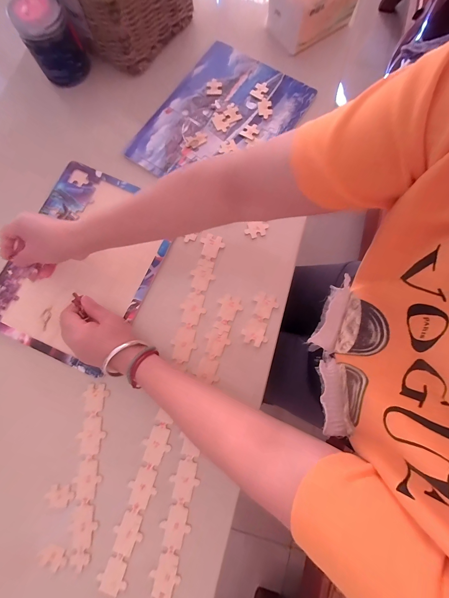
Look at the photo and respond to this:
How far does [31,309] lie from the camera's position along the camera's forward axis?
15.80 inches

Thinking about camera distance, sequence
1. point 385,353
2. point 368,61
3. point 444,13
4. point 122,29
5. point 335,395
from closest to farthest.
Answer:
point 385,353
point 335,395
point 122,29
point 444,13
point 368,61

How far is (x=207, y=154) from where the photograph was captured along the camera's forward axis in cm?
44.3

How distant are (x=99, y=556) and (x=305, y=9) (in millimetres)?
862

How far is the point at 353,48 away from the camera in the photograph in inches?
39.60

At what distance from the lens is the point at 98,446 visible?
0.363m

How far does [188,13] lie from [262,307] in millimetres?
571

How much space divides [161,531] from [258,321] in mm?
305

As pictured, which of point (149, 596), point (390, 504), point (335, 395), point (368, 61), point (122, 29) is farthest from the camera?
point (368, 61)

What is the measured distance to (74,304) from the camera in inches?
13.90

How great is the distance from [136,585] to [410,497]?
36.4cm

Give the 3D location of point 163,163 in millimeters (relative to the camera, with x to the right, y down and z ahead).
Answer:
(-103, -228, 442)

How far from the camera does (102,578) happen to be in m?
0.332

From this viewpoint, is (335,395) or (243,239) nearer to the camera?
(335,395)

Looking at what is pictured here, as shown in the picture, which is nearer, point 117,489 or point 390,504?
point 390,504

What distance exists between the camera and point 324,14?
17.85 inches

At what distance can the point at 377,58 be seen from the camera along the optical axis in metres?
1.039

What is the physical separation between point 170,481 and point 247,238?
0.366 meters

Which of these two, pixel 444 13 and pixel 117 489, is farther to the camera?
pixel 444 13

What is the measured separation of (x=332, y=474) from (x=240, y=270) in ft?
0.931

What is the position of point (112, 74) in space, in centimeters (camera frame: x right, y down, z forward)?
(-22.8, -45.7, 53.4)

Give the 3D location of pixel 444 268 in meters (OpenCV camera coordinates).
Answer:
(0.151, -0.021, 0.181)

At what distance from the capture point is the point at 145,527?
0.346m
